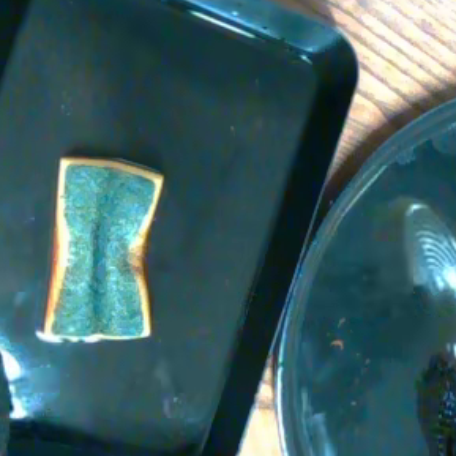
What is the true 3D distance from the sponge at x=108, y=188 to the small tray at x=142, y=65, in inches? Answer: 3.0 in
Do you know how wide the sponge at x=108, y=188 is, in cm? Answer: 4.6 cm
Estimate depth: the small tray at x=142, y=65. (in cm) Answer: 28.9 cm
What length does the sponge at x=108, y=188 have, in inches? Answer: 3.7 in
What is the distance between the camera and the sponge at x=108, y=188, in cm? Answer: 26.4 cm
